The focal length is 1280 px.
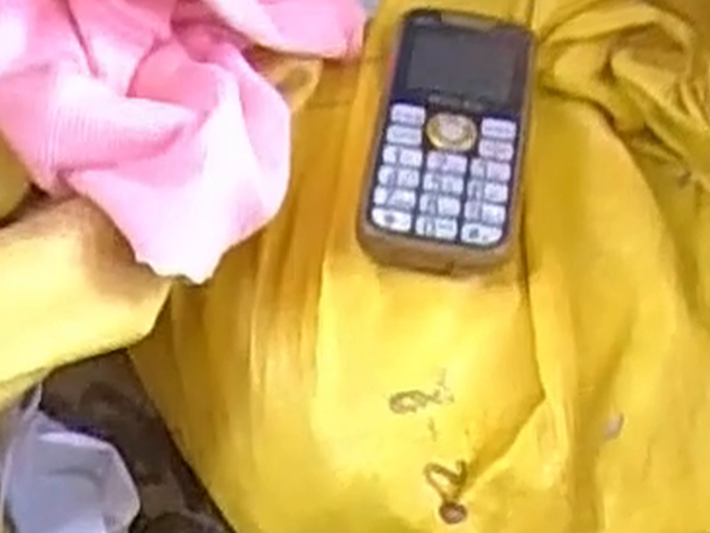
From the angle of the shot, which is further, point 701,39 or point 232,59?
point 701,39

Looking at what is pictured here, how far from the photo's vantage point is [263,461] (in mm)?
481

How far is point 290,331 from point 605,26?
0.20m

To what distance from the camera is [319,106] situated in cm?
55.2

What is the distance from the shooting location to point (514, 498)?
446 mm

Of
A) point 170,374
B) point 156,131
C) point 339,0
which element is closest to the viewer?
point 156,131

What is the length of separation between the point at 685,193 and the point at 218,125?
23.6 centimetres

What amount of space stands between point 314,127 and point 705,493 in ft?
0.73

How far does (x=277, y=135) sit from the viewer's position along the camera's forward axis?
1.575ft

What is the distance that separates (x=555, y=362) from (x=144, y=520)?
180 mm

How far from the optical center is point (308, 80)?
54.2cm

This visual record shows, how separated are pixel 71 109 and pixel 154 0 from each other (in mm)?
78

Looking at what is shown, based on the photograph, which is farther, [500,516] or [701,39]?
[701,39]

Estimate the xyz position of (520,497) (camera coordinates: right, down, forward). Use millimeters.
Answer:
(58, 81, 445)

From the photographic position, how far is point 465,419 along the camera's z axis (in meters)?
0.46

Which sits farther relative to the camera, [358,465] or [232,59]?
[232,59]

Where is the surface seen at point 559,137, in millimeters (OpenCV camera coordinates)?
(86, -54, 540)

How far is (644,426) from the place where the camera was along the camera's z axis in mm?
471

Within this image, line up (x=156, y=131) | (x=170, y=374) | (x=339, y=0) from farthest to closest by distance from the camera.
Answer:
1. (x=339, y=0)
2. (x=170, y=374)
3. (x=156, y=131)

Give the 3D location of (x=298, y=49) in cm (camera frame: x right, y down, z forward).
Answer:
(-2.3, -8.9, 53.1)

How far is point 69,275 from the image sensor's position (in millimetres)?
441

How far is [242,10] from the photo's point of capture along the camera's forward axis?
497 millimetres

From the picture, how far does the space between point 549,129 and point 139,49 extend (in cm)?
17.0
